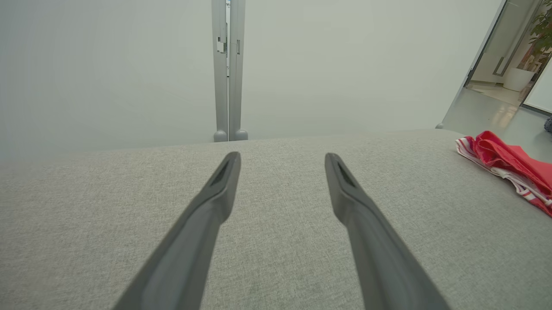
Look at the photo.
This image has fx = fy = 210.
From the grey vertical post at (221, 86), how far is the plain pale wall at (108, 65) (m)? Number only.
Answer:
0.267
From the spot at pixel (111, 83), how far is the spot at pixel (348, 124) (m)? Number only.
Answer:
0.751
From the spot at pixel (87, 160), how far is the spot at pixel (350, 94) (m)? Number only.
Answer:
0.724
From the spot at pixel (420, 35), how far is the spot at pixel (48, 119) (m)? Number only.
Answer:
1.128
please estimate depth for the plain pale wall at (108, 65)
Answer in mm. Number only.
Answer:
489
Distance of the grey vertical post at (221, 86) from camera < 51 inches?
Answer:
Yes.
